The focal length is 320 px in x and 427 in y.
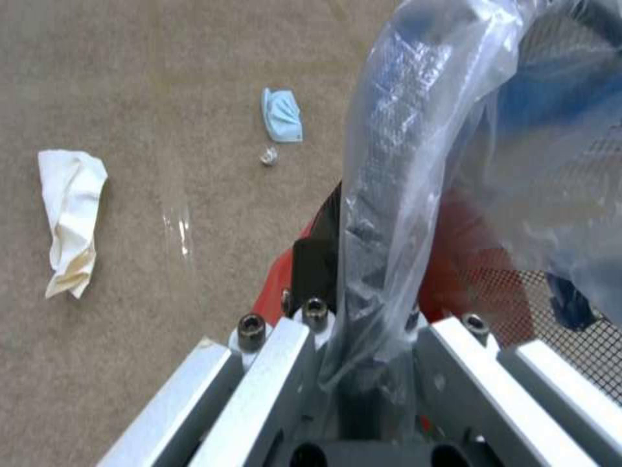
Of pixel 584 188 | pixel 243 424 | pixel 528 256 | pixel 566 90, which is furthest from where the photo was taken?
pixel 528 256

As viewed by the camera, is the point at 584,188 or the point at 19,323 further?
the point at 19,323

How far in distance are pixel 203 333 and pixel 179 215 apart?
6.76 inches

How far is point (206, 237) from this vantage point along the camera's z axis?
0.53 meters

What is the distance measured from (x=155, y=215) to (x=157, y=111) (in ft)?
0.68

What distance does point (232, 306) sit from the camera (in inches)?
18.96

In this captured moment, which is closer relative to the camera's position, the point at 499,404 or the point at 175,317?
the point at 499,404

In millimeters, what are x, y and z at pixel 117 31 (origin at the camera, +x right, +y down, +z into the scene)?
(-460, -362, 745)

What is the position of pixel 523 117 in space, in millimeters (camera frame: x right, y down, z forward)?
(93, -39, 138)

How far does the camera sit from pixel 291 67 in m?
0.80

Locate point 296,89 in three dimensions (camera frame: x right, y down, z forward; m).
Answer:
(-0.036, -0.262, 0.763)

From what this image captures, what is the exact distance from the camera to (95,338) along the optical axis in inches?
16.72

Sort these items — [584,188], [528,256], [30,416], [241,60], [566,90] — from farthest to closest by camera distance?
[241,60] > [30,416] > [528,256] > [584,188] > [566,90]

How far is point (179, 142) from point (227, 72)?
208 millimetres

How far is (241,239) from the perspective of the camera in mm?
539

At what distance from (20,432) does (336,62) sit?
2.691ft

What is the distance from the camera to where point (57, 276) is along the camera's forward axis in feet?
1.42

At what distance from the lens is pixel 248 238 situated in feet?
1.78

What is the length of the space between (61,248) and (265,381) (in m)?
0.51

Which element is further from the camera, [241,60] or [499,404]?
[241,60]

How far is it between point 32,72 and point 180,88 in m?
0.28

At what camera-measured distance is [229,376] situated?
0.08m

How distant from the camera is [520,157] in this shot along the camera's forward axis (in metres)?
0.15
